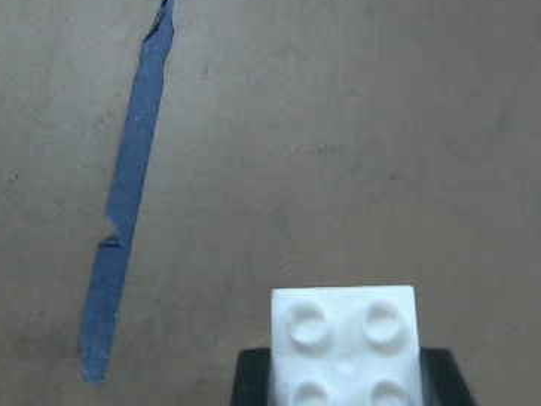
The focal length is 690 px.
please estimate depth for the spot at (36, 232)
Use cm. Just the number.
23.7

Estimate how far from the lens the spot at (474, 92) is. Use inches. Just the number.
9.5

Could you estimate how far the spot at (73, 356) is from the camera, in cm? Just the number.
22.7

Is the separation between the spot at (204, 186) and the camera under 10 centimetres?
No

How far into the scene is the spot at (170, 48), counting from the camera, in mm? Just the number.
250

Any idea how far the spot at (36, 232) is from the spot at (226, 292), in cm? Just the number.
6.8

